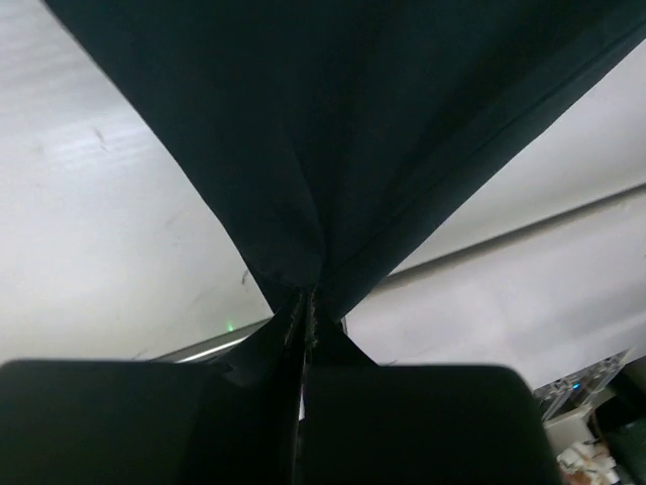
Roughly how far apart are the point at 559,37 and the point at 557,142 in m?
0.099

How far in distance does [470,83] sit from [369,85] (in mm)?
67

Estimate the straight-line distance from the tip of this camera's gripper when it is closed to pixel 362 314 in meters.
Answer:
0.234

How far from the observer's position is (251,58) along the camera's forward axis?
19.3 cm

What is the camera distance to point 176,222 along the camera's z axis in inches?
9.69

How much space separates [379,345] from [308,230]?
0.217 m

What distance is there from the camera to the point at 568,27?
0.773 feet

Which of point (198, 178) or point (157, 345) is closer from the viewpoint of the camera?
point (198, 178)

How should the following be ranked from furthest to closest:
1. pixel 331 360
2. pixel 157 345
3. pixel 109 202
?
1. pixel 157 345
2. pixel 109 202
3. pixel 331 360

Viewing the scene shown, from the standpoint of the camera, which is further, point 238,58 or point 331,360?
point 238,58

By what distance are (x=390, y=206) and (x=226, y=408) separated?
23.2cm

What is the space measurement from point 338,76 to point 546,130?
18.6 centimetres

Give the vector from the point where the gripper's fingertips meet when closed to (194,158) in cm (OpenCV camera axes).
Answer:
(-6.5, -6.5, 6.8)

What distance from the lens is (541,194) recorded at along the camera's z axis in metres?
0.354

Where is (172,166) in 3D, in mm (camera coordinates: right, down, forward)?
(-84, -45, 221)

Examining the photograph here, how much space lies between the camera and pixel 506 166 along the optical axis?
312 mm

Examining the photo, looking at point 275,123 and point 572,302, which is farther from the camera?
point 572,302

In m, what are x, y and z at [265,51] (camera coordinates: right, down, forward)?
(-0.028, -0.096, 0.193)

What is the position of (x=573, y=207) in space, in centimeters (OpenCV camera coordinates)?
(24.6, -3.8, 38.6)

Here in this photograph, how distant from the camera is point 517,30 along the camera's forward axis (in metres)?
0.229

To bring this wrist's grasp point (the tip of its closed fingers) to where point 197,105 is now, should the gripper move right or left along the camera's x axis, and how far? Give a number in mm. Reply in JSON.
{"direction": "left", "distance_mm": 58}

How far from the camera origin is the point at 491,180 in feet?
1.044

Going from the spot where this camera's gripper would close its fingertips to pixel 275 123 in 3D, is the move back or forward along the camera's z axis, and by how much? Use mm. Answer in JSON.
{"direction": "forward", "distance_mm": 67}

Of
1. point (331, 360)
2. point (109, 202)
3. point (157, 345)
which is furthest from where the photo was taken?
point (157, 345)

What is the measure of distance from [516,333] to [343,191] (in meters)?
0.413

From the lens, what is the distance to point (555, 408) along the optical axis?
3.194 feet

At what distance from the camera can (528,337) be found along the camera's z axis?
1.864 ft
